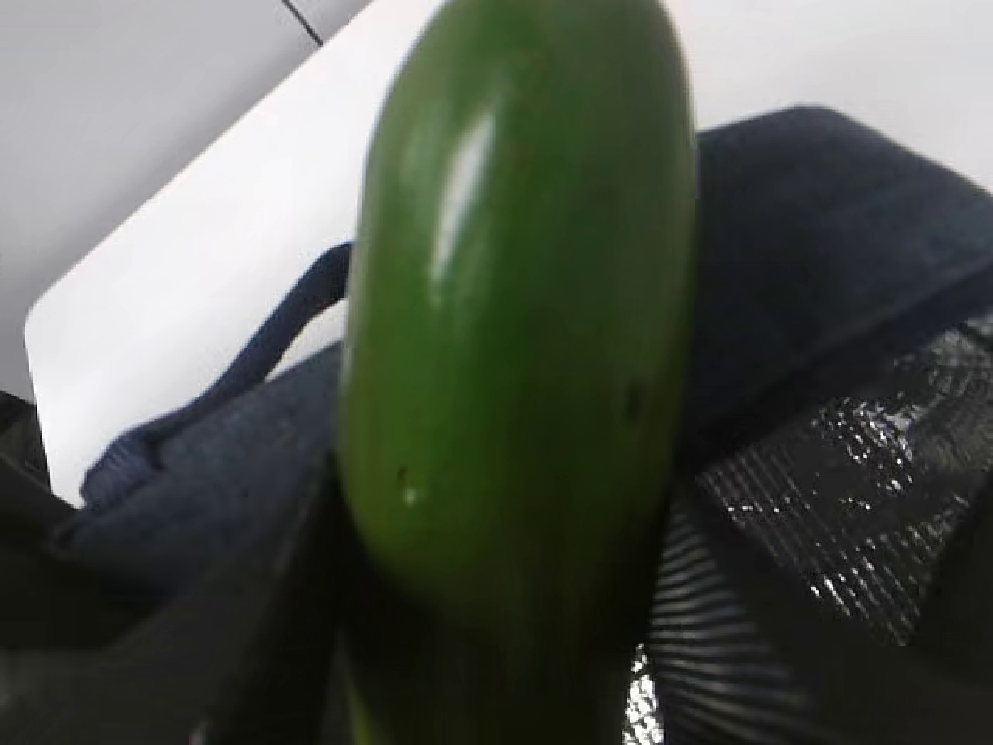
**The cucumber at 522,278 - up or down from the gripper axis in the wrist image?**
up

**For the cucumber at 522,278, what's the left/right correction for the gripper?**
0.003 m right

